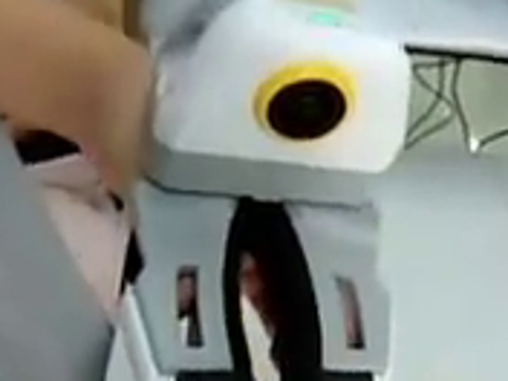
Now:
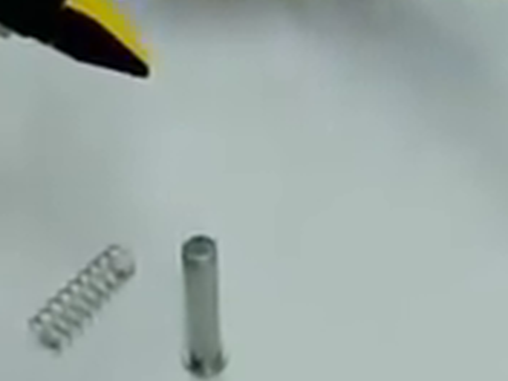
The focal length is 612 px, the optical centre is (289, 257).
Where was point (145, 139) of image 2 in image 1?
[400, 303]
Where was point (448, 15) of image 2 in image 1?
out of view
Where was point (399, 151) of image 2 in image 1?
out of view
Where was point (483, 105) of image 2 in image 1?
out of view
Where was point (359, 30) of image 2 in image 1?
out of view
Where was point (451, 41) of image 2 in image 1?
out of view
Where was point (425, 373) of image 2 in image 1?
out of view
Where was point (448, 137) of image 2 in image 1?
out of view
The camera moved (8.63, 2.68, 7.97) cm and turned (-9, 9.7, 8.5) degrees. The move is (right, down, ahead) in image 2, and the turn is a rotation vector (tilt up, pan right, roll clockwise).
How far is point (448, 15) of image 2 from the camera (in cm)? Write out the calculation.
Same point in image 1: out of view, so can't triangulate
Estimated depth ≈ 54.9 cm
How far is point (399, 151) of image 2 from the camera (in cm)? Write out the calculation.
Same point in image 1: out of view, so can't triangulate
Estimated depth ≈ 34.9 cm
